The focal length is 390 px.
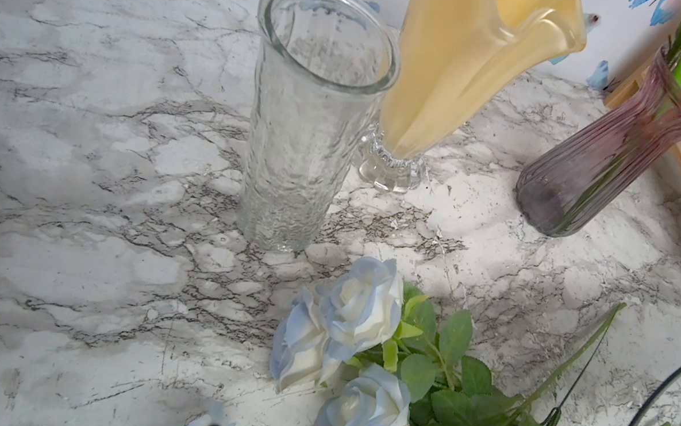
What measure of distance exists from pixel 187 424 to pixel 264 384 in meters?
0.055

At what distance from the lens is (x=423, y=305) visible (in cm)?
30.3

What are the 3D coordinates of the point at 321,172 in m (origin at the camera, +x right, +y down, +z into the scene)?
(-0.010, -0.025, 0.262)

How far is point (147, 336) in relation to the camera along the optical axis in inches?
12.03

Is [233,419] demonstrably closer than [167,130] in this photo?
Yes

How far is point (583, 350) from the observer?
394 millimetres

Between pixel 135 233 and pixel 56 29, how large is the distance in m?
0.208

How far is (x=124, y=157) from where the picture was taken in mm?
367

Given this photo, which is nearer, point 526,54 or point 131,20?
point 526,54

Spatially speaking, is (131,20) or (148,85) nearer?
(148,85)

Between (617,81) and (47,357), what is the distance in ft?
2.931

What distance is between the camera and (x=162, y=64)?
16.65 inches

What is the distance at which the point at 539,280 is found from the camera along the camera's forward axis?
43.0cm

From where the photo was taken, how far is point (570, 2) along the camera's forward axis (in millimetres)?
255

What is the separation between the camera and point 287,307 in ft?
1.116

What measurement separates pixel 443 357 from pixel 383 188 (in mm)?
193

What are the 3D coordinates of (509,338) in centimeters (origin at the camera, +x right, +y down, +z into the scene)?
(18.1, 12.6, 38.3)

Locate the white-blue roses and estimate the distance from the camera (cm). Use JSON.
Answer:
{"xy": [362, 304], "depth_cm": 25.8}
